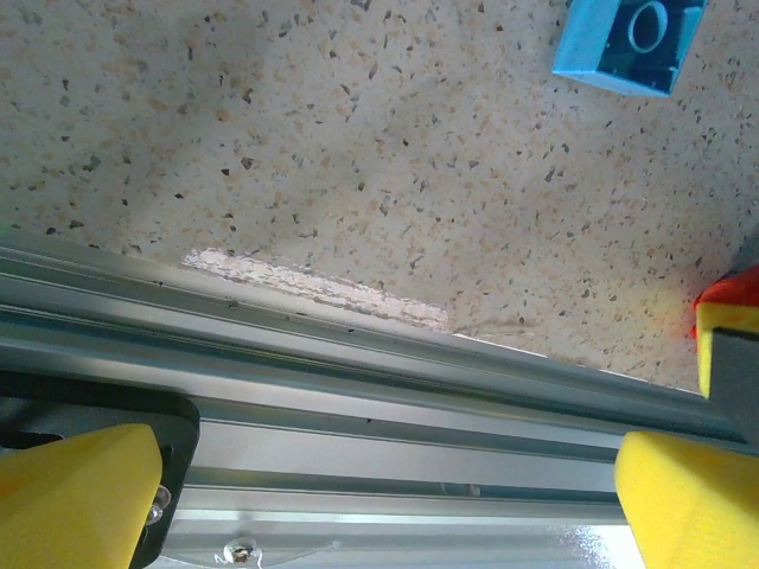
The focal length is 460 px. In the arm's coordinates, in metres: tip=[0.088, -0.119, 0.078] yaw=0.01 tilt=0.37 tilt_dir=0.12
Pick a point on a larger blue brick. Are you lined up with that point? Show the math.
Larger blue brick: at (623, 46)
Spot straight below the gripper: (310, 303)
Error right in the picture ≈ 0.091 m
Error up in the picture ≈ 0.076 m
Picture right, in the arm's axes = (cos(yaw), sin(yaw)) = (cos(0.01), sin(0.01)) = (1.000, 0.010)
Picture up, in the arm's axes = (-sin(yaw), cos(yaw)) = (-0.010, 1.000)
Move = error right · picture right + error up · picture up = 0.091 · (1.000, 0.010) + 0.076 · (-0.010, 1.000) = (0.090, 0.077) m
Target = tip + move = (0.088, -0.119) + (0.090, 0.077) = (0.178, -0.042) m
Distance to move = √(0.090² + 0.077²) = 0.118 m
Lined up (within 0.02 m)? 0.118 ≥ 0.02, so no
